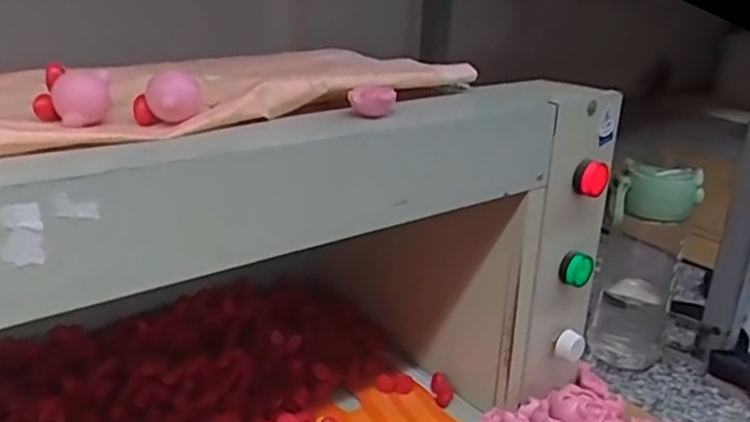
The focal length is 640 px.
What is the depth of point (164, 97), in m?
0.336
